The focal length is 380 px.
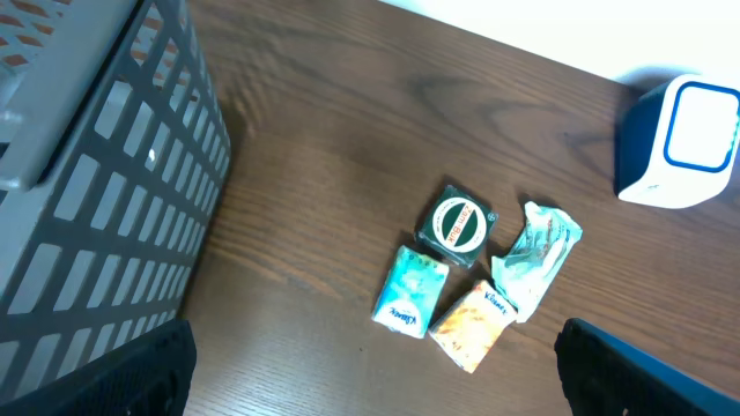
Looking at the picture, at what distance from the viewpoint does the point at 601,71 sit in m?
0.460

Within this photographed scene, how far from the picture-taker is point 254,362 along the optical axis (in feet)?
1.162

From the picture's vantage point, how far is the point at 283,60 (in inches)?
16.86

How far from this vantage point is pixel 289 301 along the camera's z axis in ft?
1.214

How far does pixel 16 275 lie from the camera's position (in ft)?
0.400

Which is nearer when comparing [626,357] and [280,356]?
[626,357]

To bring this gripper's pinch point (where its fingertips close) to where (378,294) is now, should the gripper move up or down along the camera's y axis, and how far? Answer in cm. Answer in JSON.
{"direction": "down", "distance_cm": 5.3}

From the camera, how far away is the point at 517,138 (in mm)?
436

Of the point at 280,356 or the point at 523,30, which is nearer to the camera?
the point at 280,356

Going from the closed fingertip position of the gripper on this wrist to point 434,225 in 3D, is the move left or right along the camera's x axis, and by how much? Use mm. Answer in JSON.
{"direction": "right", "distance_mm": 62}

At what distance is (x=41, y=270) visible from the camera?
13.7 cm

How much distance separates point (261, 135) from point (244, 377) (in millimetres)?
243

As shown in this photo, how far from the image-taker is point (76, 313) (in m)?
0.167

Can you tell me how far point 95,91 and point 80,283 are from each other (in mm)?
85

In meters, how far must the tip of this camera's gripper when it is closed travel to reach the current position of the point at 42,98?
0.130

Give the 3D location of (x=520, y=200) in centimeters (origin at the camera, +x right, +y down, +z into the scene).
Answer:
(16.5, -0.9, 42.0)

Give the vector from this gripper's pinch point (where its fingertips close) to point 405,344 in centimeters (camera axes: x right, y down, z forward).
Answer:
(3.3, 10.2, 27.7)

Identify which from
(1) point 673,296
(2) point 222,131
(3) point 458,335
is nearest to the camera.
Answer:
(2) point 222,131

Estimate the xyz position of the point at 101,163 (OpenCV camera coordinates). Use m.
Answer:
(-0.113, -0.019, 0.154)

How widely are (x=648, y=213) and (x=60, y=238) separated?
1.726 feet

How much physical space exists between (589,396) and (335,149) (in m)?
0.358

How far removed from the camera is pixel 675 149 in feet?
1.223

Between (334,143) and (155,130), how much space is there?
0.233 metres

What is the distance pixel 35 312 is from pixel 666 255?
0.541 m

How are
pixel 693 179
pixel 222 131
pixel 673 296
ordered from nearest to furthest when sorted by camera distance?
pixel 222 131, pixel 693 179, pixel 673 296

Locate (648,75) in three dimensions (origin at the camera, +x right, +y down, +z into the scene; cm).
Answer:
(32.9, -15.9, 44.5)

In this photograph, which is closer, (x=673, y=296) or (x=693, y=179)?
(x=693, y=179)
